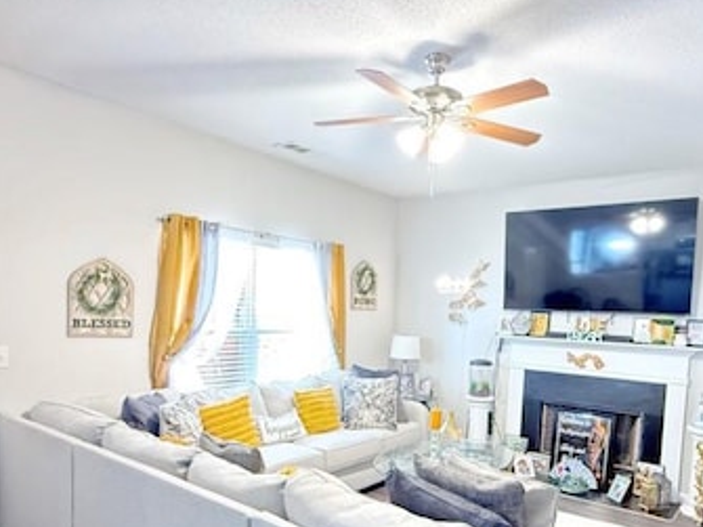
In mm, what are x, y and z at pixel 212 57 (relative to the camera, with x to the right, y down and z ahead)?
(-670, -983, 3057)

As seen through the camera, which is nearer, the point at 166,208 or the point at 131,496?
the point at 131,496

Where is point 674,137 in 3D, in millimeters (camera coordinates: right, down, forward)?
(2126, -797, 3686)

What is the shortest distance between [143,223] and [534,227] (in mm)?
3209

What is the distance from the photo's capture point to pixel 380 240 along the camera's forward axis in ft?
19.5

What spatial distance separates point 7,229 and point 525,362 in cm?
400

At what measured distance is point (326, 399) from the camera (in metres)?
4.50

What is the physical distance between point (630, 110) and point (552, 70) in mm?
740

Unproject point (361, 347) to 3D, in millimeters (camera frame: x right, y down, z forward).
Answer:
(122, 887, 5627)

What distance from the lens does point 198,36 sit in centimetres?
284

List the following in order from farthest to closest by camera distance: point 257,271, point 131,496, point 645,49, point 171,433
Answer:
point 257,271 > point 171,433 > point 645,49 > point 131,496

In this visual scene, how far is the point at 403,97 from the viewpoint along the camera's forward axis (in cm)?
258

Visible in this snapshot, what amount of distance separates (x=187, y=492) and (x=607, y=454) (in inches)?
149

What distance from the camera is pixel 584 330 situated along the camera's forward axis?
4.68 m

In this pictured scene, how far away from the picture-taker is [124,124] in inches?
155

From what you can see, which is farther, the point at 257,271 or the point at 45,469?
the point at 257,271

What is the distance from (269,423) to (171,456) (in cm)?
186

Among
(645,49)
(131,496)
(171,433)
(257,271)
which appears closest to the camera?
(131,496)

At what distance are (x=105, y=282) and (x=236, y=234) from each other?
1107 millimetres

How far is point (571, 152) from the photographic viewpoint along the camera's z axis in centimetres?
413

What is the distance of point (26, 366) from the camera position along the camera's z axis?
339 cm

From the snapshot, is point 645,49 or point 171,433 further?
point 171,433

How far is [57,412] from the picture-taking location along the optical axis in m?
3.05
